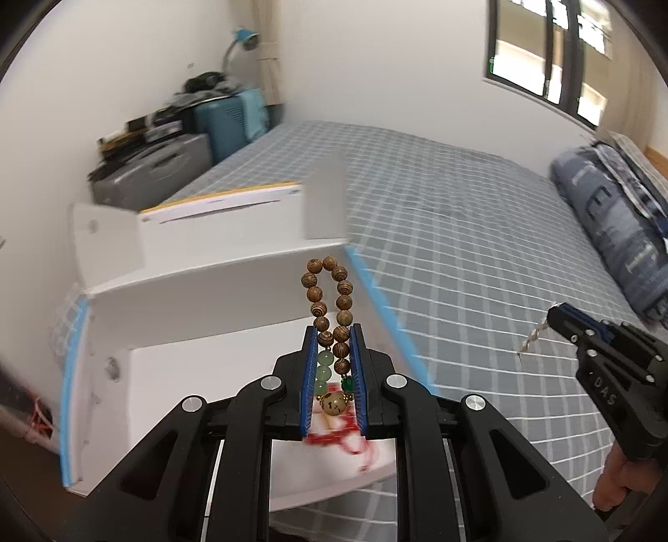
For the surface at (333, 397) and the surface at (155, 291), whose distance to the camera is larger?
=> The surface at (155, 291).
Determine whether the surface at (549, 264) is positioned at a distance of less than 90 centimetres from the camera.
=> Yes.
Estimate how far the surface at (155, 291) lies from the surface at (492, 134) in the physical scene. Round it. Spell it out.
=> One hundred thirty-five centimetres.
